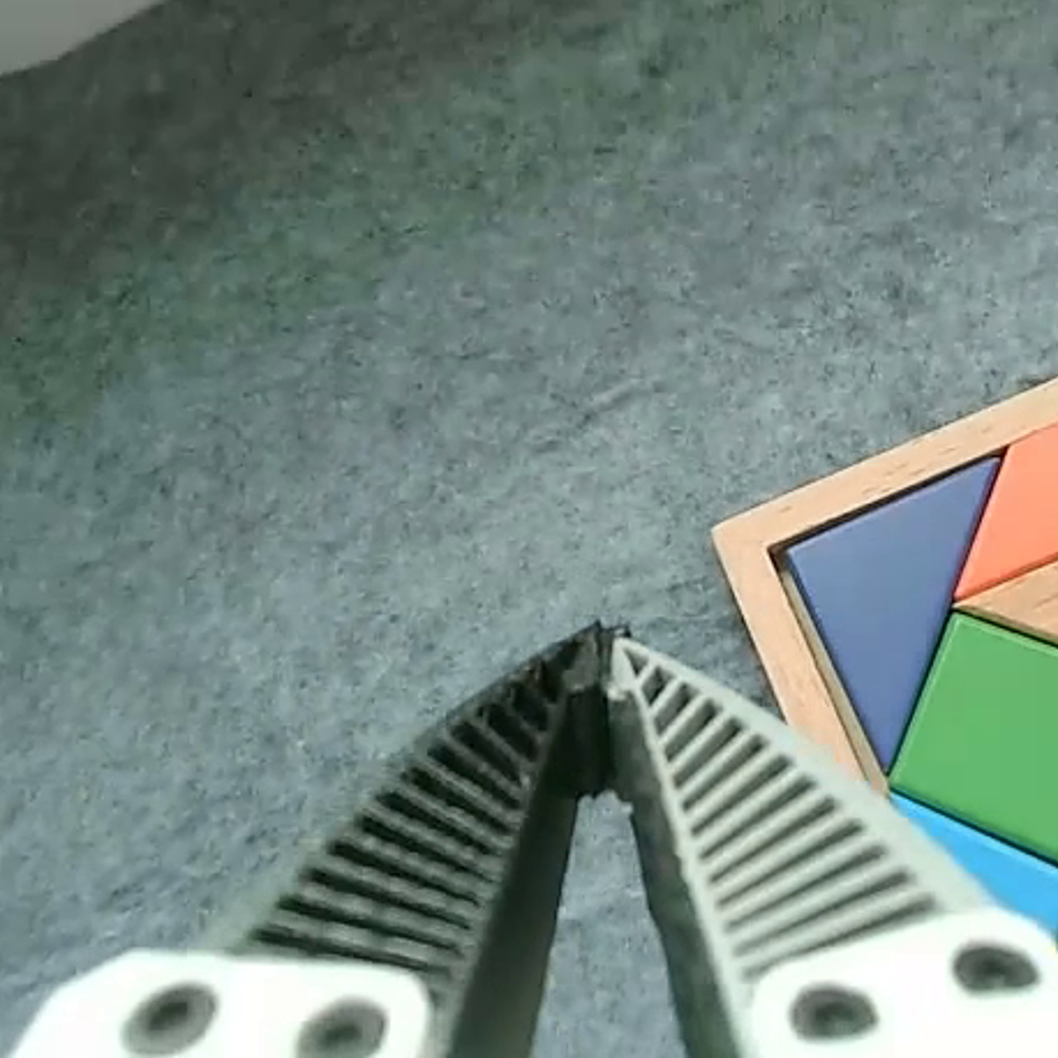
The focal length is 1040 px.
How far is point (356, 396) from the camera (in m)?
0.267
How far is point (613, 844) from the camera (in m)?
0.206
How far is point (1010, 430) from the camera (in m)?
0.210
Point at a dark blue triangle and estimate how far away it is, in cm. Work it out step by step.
Location: (876, 578)
Endpoints: (789, 562), (945, 615)
Apparent size = sqrt((945 - 789)^2 + (615 - 562)^2) = 165 px
Real size: about 3.2 cm
Depth = focal length * real size / apparent size = 1040 * 3.2 / 165 = 20.2 cm
